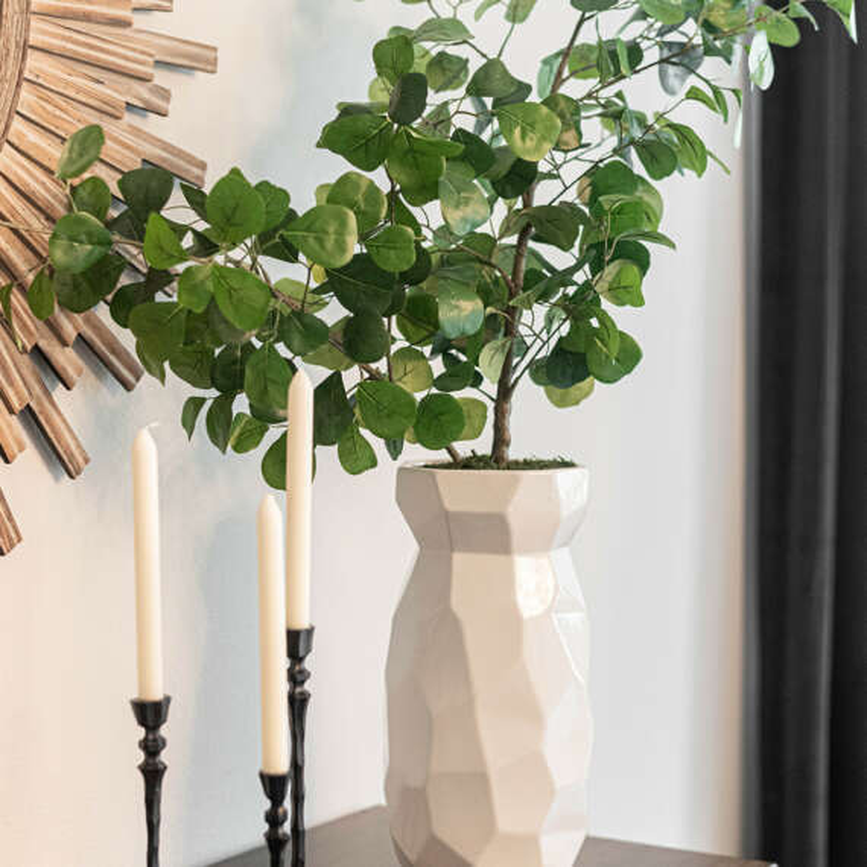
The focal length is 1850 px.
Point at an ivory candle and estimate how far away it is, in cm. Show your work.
Pixel: (271, 639)
Opposite edges: (268, 496), (274, 773)
Apparent span = √((274 − 268)² + (773 − 496)²) = 277 px
True span ≈ 21.7 cm
Depth = focal length × true span ÷ apparent span = 1850 × 21.7 ÷ 277 = 144.9 cm
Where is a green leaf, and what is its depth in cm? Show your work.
Pixel: (414, 169)
Opposite edges: (399, 134), (429, 200)
Apparent span = √((429 − 399)² + (200 − 134)²) = 72 px
True span ≈ 6.2 cm
Depth = focal length × true span ÷ apparent span = 1850 × 6.2 ÷ 72 = 159.3 cm
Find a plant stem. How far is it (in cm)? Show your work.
Pixel: (516, 291)
Opposite edges: (495, 461), (583, 14)
Apparent span = √((583 − 495)² + (461 − 14)²) = 456 px
True span ≈ 45.2 cm
Depth = focal length × true span ÷ apparent span = 1850 × 45.2 ÷ 456 = 183.4 cm
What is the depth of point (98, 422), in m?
1.813
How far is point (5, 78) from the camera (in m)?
1.697
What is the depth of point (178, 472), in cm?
192.3
